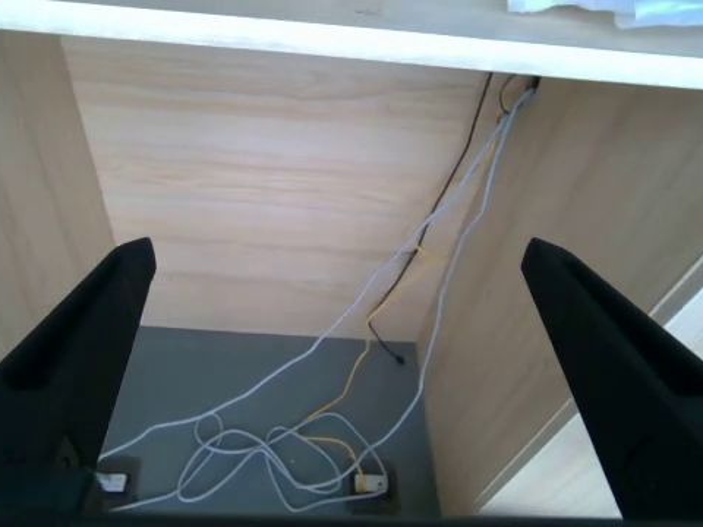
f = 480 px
distance the surface at (220, 232) to the surface at (13, 212):
44 centimeters
the surface at (220, 232) distance from viewpoint:
107 centimeters
measured depth of the surface at (100, 95):
84 centimeters
depth separation the surface at (520, 357) to the surface at (371, 381):
46 centimeters
the surface at (177, 255) camera distance:
112 centimeters
proximity winner the surface at (213, 352) vs the surface at (13, 212):
the surface at (13, 212)
